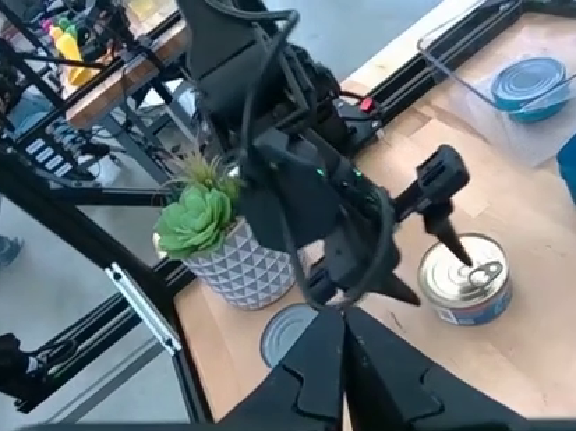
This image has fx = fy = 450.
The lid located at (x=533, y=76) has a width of 8.9 cm.
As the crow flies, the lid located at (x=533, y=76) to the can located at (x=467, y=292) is 32.0 cm.
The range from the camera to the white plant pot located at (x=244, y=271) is 53.8 cm.
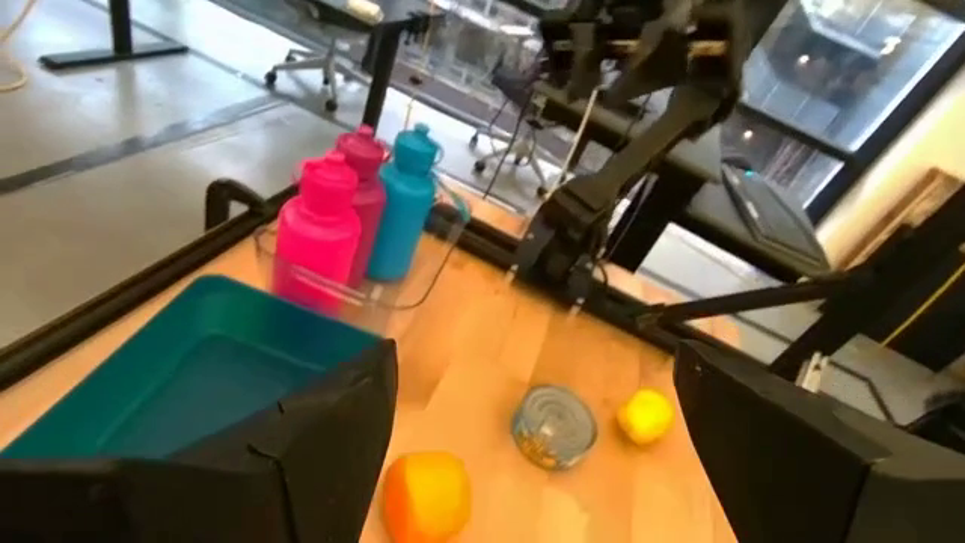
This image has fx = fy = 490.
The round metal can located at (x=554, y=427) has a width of 8.3 cm.
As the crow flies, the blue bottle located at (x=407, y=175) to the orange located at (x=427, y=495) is 34.6 cm.
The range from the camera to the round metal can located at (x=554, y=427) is 51.9 cm.
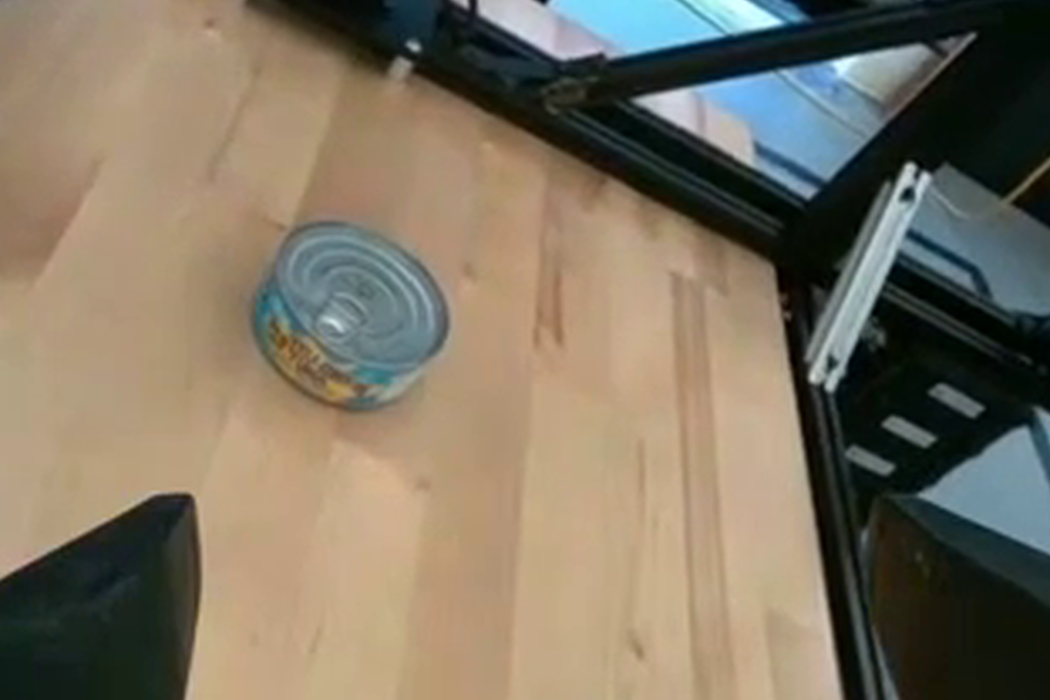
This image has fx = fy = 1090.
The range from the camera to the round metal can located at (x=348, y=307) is 48.2 cm.
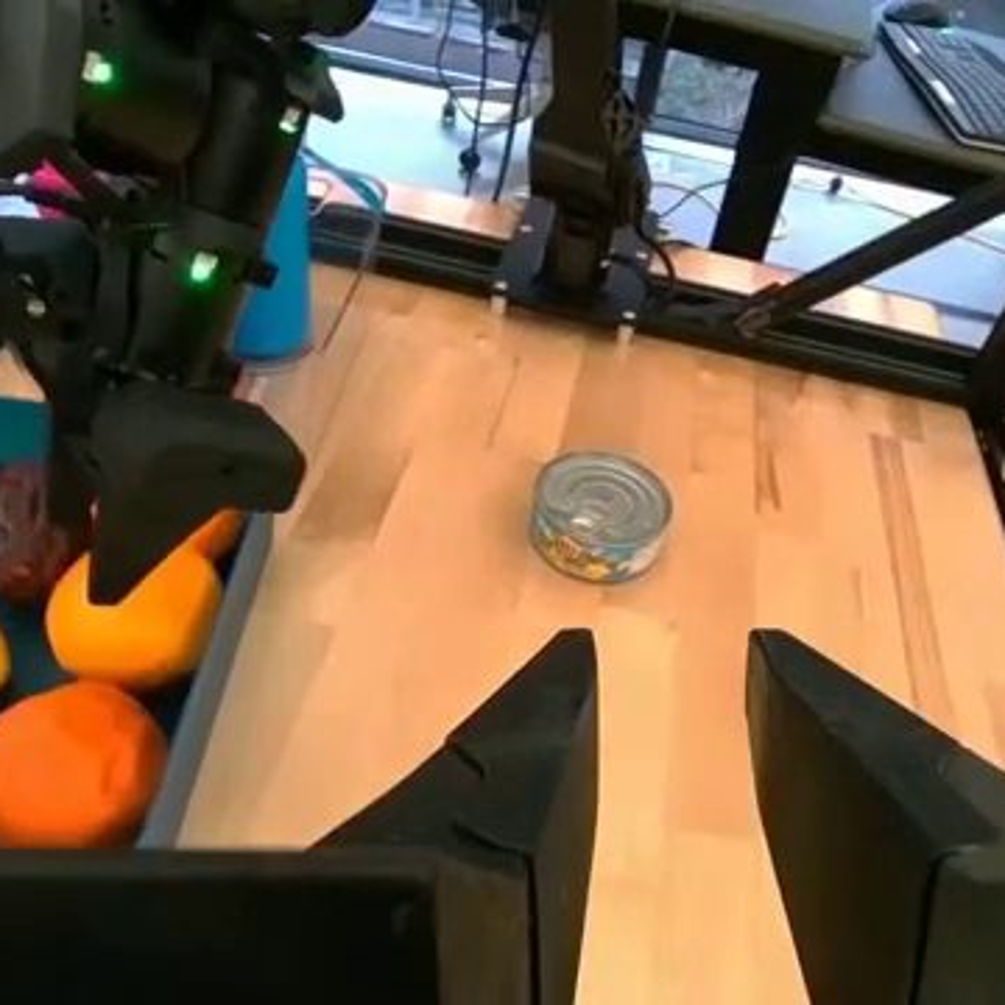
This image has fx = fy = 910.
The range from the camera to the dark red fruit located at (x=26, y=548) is 45.7 cm.
